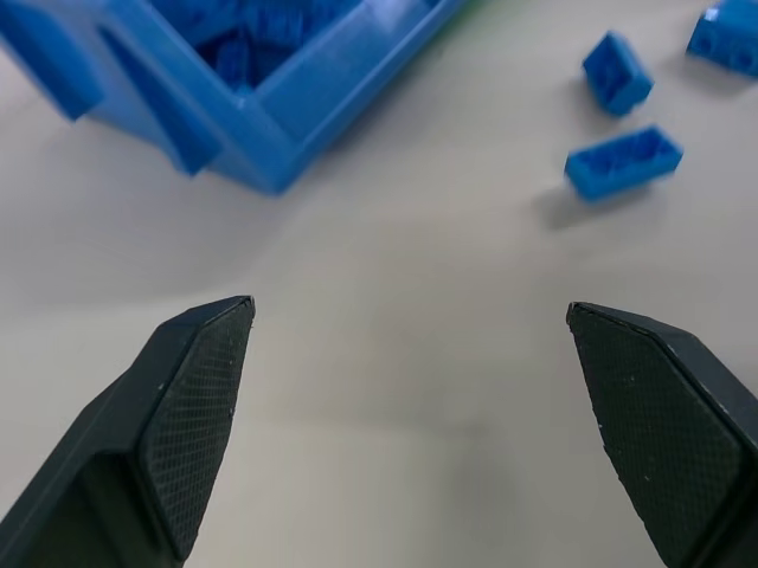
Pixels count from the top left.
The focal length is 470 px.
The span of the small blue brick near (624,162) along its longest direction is 34 millimeters.
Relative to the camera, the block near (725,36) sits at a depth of 179 millimeters.
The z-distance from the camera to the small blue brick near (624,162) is 154 millimeters.
